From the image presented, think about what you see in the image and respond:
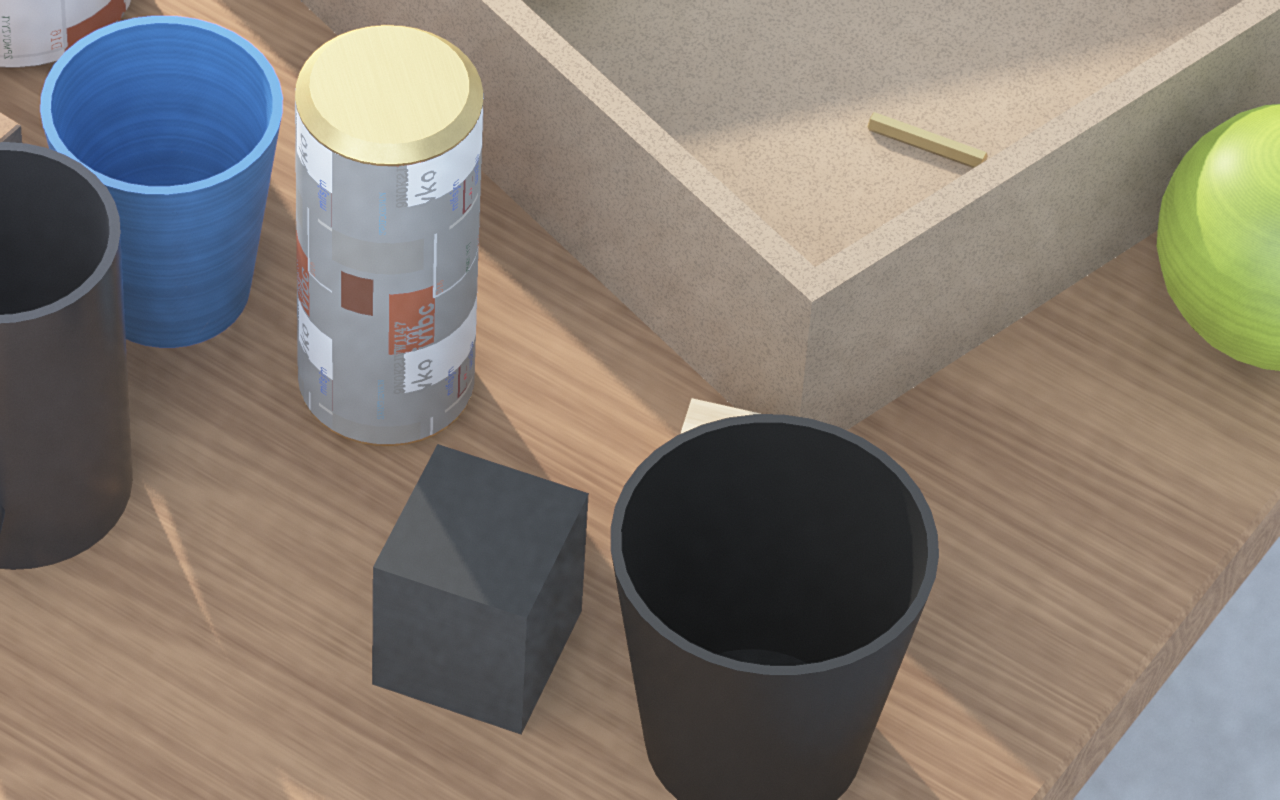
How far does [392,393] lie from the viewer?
1.54 meters

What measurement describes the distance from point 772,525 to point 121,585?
0.638 feet

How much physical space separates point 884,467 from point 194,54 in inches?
10.26

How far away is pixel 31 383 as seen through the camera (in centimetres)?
146.2

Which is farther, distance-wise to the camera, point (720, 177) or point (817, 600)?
point (720, 177)

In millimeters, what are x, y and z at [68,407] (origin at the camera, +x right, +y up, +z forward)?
(-162, -2, 1477)

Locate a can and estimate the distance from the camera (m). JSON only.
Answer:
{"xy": [387, 233], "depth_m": 1.481}

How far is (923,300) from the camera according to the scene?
155.2 centimetres

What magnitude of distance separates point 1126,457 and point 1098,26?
17.5 centimetres

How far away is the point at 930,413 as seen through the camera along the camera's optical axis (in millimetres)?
1578

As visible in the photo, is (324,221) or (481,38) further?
(481,38)

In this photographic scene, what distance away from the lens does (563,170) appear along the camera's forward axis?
1.59 meters

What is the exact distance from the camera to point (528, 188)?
1.61 m

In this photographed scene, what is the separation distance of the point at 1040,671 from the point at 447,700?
17.3cm

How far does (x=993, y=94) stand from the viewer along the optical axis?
1.66 metres

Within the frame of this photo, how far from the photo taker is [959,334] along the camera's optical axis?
62.31 inches

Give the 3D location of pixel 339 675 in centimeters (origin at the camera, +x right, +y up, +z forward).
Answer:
(-8.7, -7.9, 150.7)

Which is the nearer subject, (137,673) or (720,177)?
(137,673)
